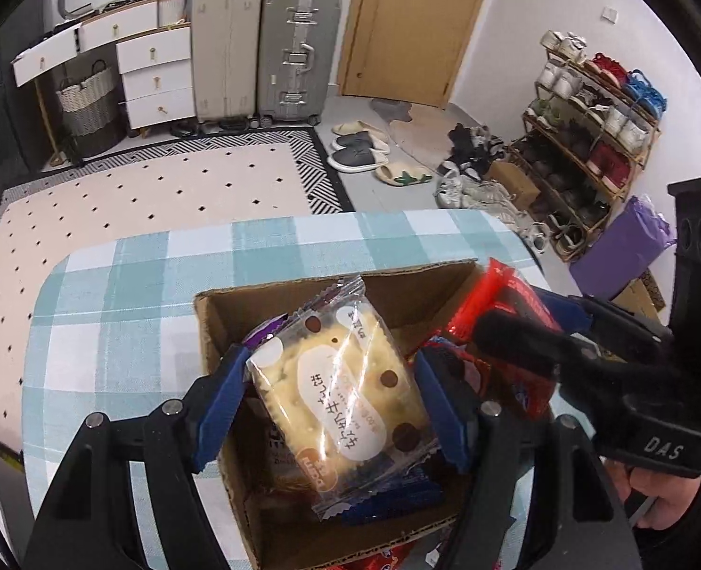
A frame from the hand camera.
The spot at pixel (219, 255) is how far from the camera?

12.3 inches

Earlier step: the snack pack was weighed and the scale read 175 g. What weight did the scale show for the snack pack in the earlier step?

The scale showed 175 g for the snack pack.

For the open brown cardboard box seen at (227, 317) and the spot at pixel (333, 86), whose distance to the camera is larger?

The spot at pixel (333, 86)

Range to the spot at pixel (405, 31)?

62.3 inches

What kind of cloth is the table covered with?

The table is covered with a checked cloth in pale blue-green and white.

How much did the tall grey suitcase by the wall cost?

The photo can't show what the suitcase cost, so I can't tell.

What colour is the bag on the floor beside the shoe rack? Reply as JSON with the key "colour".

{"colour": "purple"}

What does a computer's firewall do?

A firewall monitors network traffic and blocks connections that its rules don't allow.

